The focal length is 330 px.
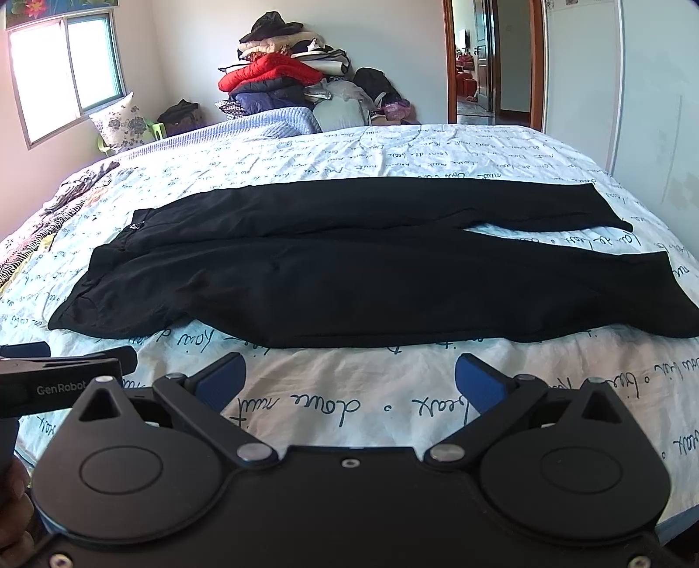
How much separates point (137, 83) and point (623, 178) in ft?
11.417

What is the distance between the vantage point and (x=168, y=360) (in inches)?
9.62

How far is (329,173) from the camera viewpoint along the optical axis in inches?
21.61

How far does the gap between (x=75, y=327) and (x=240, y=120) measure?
1.244 m

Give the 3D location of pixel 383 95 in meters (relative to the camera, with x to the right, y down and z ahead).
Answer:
(0.234, -1.384, 2.117)

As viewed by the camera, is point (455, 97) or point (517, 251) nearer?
point (517, 251)

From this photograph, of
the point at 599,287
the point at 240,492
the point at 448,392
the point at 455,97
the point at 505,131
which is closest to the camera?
the point at 240,492

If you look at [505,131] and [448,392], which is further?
[505,131]

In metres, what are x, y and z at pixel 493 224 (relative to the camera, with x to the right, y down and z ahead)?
(0.166, -0.069, 0.353)

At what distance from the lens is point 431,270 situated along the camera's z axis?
0.962ft

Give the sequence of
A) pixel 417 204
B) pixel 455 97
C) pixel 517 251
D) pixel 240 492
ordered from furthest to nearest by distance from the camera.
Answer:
1. pixel 455 97
2. pixel 417 204
3. pixel 517 251
4. pixel 240 492

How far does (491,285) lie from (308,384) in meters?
0.175

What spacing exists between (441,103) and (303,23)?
133.4 centimetres

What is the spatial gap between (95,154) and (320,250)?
2609mm

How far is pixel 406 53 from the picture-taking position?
6.879ft

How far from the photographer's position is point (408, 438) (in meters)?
0.174

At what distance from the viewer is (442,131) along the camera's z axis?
709mm

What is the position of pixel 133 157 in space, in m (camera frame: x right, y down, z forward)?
(-1.135, -0.655, 1.321)

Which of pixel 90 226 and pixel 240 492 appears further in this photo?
pixel 90 226

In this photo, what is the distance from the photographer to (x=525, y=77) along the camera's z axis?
308.9 centimetres

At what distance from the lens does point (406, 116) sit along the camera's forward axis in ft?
7.452

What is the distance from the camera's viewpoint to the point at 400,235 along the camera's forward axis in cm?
34.6

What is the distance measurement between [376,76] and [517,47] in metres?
2.398
